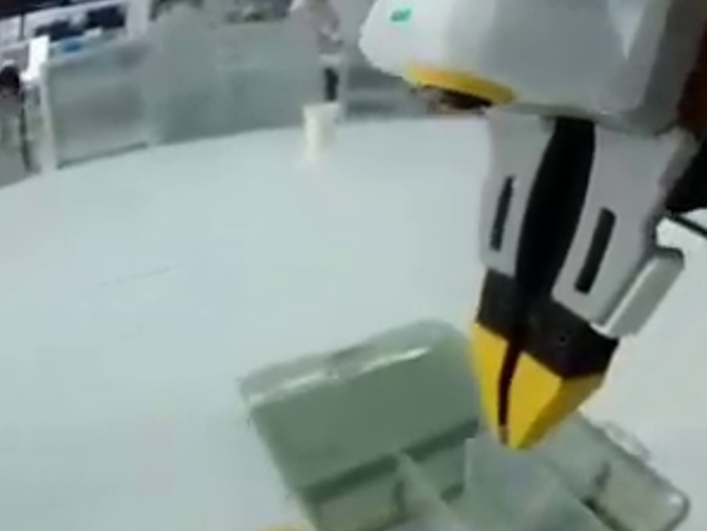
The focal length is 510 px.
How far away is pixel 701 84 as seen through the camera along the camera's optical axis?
11.0 cm

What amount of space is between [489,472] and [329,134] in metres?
0.815

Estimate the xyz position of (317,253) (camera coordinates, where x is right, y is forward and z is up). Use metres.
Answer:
(-0.040, 0.559, 0.013)

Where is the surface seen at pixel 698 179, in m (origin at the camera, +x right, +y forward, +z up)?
(0.096, 0.119, 0.028)

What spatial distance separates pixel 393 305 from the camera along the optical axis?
1.507 ft

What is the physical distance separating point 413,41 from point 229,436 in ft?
0.939

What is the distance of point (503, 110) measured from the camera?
0.168 metres

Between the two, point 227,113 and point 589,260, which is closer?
point 589,260

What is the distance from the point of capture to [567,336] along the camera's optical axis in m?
0.144

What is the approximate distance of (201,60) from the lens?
1159 mm

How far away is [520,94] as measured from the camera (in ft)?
0.349

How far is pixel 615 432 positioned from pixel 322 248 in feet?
1.276

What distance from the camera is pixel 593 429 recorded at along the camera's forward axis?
250mm

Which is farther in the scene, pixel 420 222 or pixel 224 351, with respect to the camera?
pixel 420 222

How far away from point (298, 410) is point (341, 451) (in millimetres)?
49

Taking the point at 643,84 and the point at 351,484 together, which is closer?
the point at 643,84

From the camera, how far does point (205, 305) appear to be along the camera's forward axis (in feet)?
1.543

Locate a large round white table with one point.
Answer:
(41, 413)
